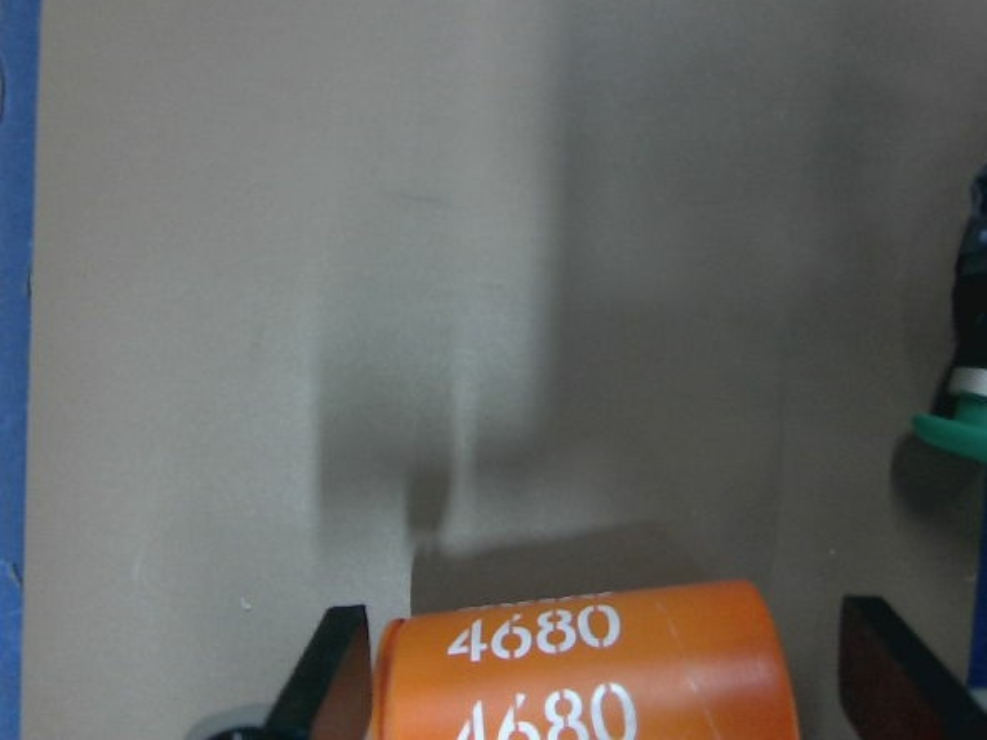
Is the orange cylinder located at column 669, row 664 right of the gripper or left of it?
right
